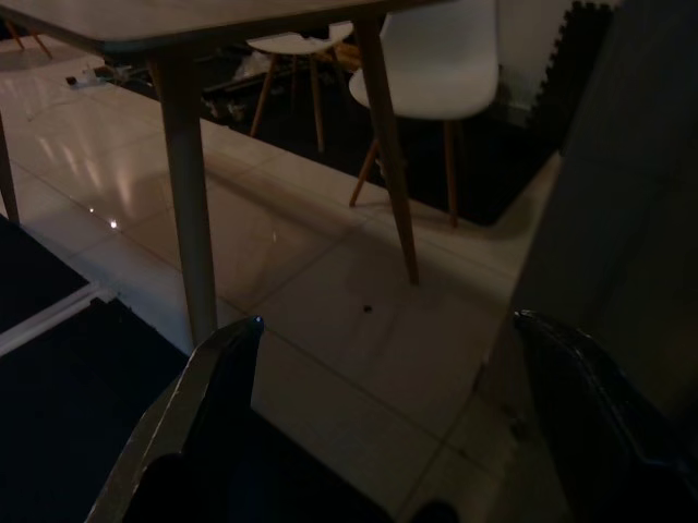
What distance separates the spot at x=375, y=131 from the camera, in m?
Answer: 0.834 m
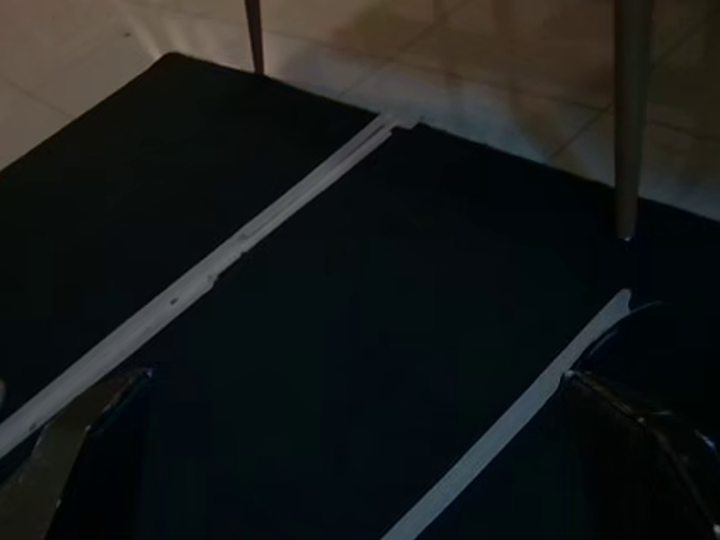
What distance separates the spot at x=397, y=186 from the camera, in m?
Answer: 1.028 m
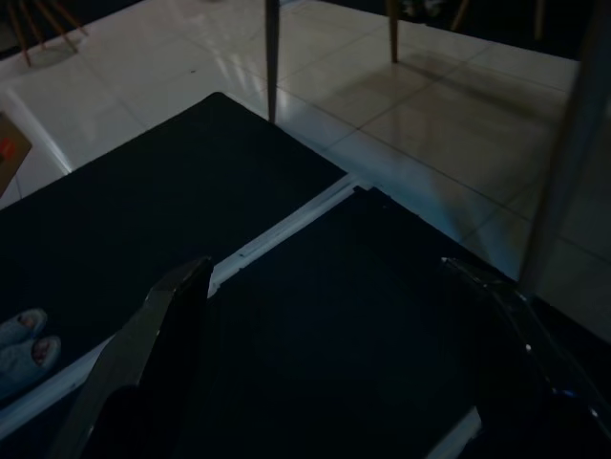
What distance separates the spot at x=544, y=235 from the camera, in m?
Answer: 0.526 m
